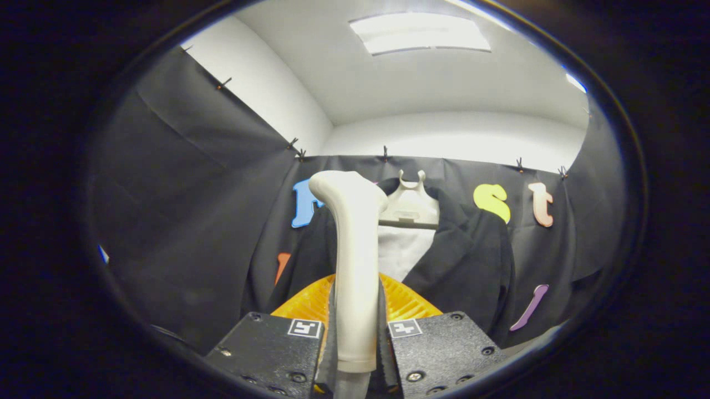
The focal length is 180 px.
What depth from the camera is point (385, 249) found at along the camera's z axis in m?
0.262

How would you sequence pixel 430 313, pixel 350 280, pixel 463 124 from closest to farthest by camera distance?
pixel 430 313 → pixel 350 280 → pixel 463 124

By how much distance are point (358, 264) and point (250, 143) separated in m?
0.899

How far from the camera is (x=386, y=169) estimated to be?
951mm

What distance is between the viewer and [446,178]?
805mm

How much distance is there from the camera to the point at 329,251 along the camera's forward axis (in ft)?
0.823

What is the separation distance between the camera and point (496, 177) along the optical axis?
71.0 centimetres

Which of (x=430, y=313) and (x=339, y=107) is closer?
(x=430, y=313)

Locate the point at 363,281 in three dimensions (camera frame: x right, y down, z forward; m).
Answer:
(0.002, 0.060, 0.107)

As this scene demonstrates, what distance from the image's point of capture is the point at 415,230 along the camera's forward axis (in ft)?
0.873

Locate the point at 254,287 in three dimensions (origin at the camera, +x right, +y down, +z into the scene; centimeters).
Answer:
(-50.8, 46.9, 65.0)

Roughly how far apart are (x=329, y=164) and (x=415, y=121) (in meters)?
0.982

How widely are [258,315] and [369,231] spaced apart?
0.342ft

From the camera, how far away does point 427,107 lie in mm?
1447

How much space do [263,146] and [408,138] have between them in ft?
3.499

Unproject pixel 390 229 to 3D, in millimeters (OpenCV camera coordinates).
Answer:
(49, 49, 279)

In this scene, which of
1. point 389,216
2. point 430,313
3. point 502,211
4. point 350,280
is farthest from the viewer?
point 502,211

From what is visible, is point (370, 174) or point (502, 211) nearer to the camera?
point (502, 211)

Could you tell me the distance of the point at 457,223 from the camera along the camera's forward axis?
23.9 centimetres

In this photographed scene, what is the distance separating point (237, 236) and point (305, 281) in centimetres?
61.5

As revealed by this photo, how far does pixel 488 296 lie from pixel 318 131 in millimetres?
1996

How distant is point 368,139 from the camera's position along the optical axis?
1560 mm

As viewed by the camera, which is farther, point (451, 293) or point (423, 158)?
point (423, 158)
